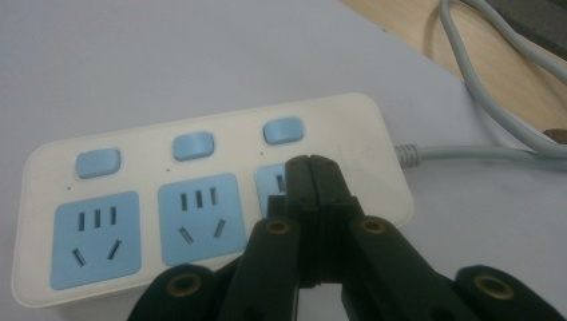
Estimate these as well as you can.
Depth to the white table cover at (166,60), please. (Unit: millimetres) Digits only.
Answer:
189
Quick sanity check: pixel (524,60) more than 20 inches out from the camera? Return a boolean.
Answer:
false
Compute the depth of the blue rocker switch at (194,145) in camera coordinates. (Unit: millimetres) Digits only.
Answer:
132
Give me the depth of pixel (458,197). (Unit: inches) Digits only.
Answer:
6.4
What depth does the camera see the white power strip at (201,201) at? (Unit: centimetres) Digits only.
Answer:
12.5
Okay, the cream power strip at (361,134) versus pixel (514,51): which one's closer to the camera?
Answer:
cream power strip at (361,134)
